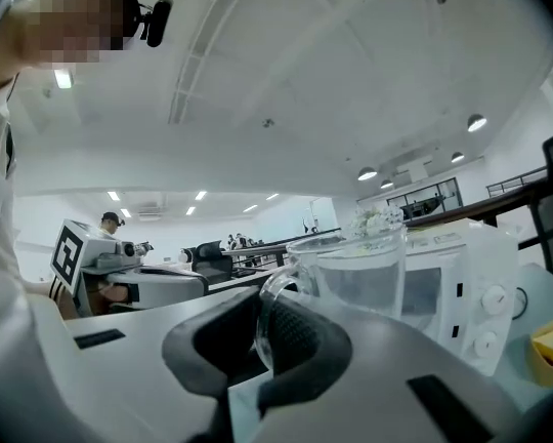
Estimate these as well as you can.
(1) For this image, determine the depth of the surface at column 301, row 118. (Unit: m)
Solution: about 2.892 m
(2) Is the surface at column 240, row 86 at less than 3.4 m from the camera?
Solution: yep
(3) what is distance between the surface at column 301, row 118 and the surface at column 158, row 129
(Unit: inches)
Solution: about 110.7 in
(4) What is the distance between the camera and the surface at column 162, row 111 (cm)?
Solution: about 175.7 cm
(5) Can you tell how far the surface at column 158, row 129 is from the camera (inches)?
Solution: about 76.4 in
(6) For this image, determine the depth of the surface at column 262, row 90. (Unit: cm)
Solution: about 208.7 cm
